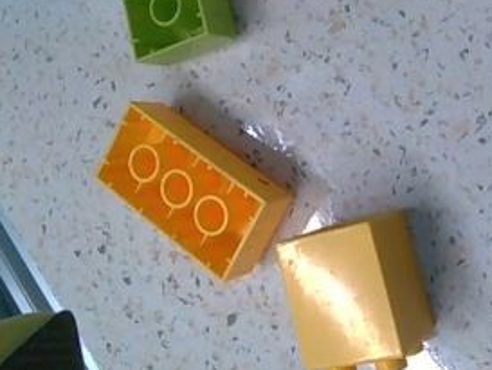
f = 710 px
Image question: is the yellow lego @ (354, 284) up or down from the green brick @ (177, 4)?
down

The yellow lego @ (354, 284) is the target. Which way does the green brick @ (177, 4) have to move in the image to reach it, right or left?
right

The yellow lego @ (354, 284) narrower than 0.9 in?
no

